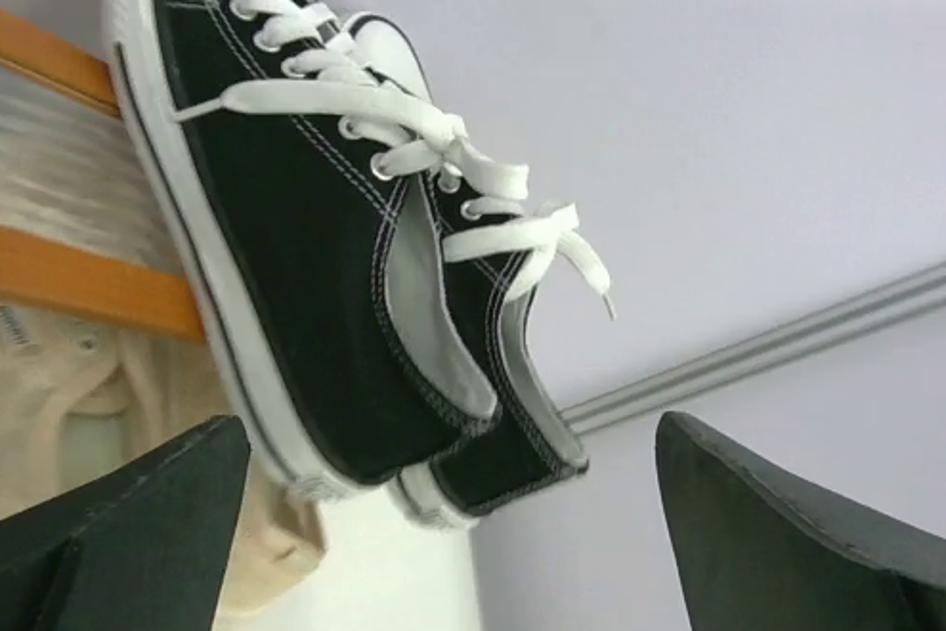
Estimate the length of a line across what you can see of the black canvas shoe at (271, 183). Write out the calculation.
Physical size ~ 10.5 cm
Edges: (168, 223), (451, 116)
Apparent size = sqrt((451 - 168)**2 + (223 - 116)**2) = 303 px
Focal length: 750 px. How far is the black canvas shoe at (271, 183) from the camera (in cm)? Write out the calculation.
Distance from the camera = focal length * physical size / apparent size = 750 * 10.5 / 303 = 26.0 cm
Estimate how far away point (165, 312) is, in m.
0.25
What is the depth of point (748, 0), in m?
0.40
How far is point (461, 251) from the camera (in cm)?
29.3
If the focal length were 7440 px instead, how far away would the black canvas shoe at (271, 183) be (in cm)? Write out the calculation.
Distance from the camera = focal length * physical size / apparent size = 7440 * 10.5 / 303 = 257.8 cm
